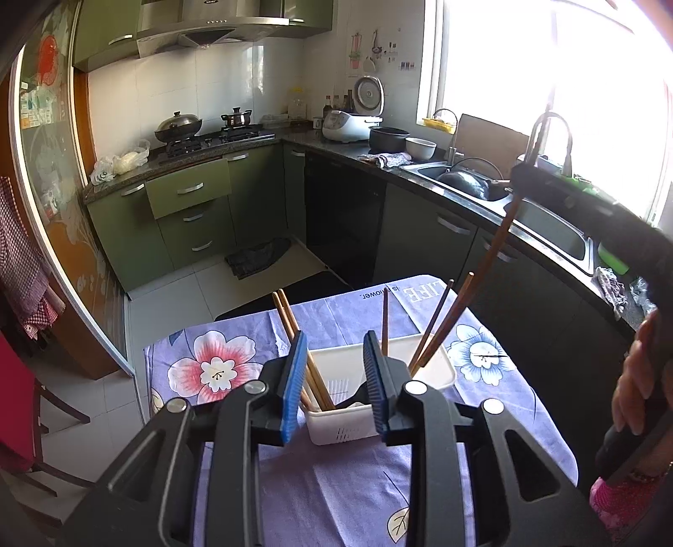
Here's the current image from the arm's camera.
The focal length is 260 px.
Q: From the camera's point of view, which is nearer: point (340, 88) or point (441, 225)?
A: point (441, 225)
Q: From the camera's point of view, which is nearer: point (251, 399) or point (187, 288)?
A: point (251, 399)
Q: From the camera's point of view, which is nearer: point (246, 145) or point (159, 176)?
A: point (159, 176)
